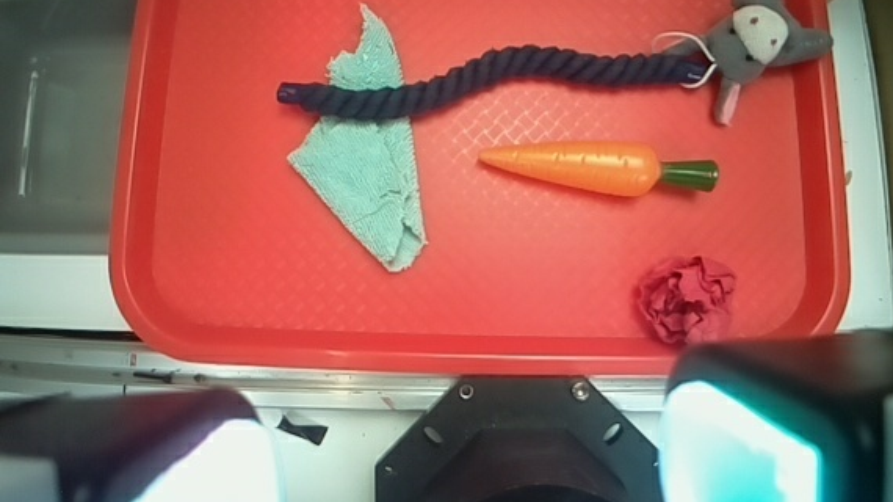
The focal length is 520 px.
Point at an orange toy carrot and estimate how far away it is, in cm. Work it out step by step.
Position in the image: (588, 167)
Edges: (478, 159), (719, 177)
Size in the image = √((719 − 478)² + (177 − 159)²) = 242 px
Actual size ≈ 13.1 cm
Depth = focal length × actual size ÷ size in the image = 520 × 13.1 ÷ 242 = 28.1 cm
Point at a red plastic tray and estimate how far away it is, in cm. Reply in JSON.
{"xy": [472, 300], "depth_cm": 28.6}
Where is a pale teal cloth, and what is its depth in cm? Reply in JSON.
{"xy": [368, 163], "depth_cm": 28.7}
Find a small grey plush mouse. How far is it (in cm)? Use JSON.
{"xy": [760, 36], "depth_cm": 26.8}
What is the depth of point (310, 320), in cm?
28.3
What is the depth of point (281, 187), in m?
0.290
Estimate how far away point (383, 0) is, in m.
0.302
